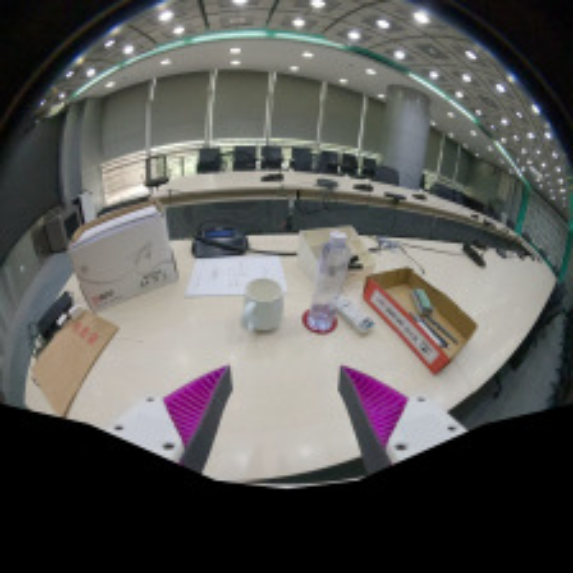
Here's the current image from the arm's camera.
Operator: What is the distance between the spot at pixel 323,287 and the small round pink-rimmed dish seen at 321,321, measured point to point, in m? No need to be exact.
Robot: 0.09 m
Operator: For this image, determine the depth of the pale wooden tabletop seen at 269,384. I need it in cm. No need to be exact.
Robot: 40 cm
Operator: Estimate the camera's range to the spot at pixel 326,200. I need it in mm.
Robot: 1854 mm
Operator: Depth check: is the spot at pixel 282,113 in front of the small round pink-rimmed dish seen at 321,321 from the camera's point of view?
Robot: no
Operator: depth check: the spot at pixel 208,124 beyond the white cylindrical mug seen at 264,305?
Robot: yes
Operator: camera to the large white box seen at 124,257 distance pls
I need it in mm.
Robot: 469 mm
